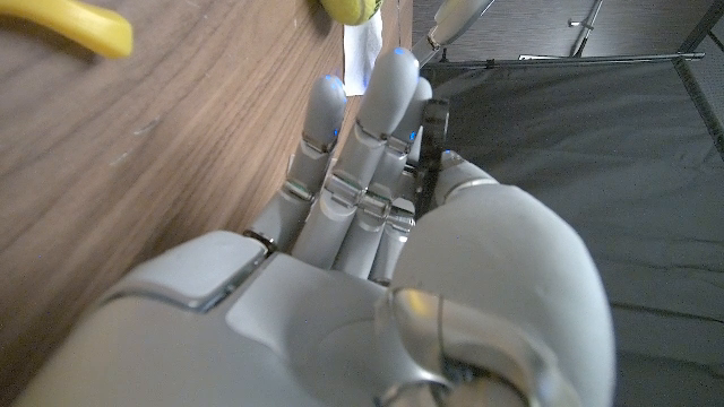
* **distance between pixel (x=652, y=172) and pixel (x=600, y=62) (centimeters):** 41
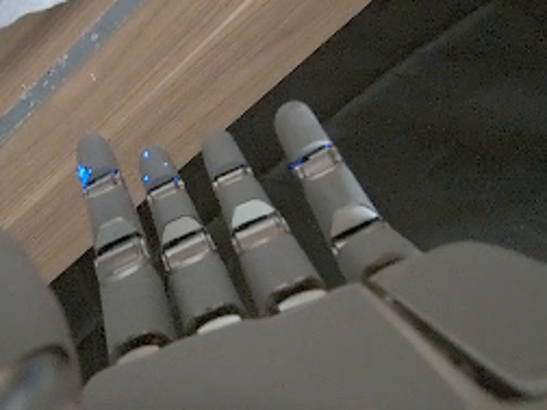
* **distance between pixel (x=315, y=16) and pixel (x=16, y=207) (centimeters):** 31
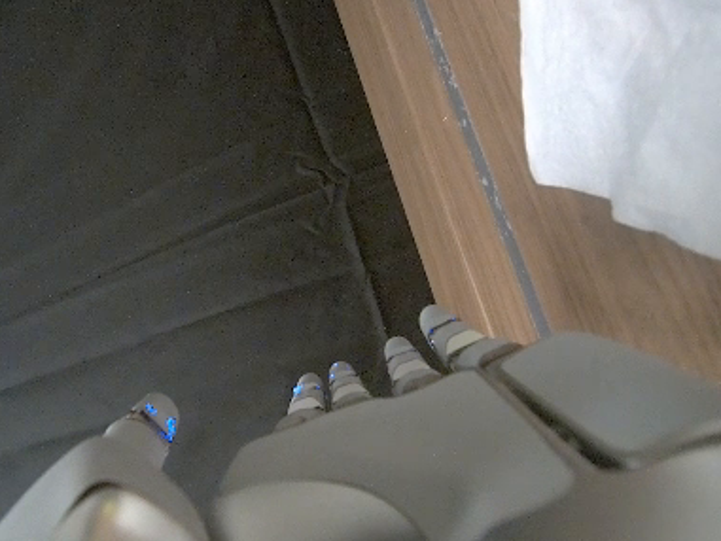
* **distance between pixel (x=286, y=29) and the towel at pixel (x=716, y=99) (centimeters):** 59
